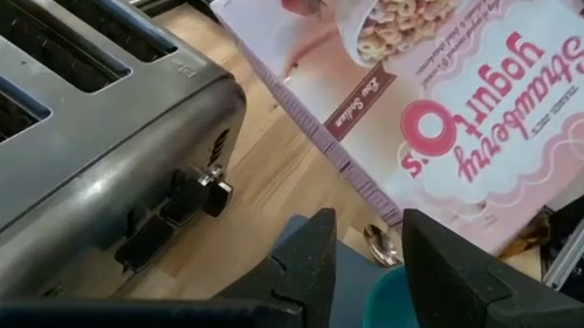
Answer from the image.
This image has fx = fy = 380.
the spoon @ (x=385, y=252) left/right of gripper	right
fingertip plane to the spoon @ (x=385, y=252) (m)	0.324
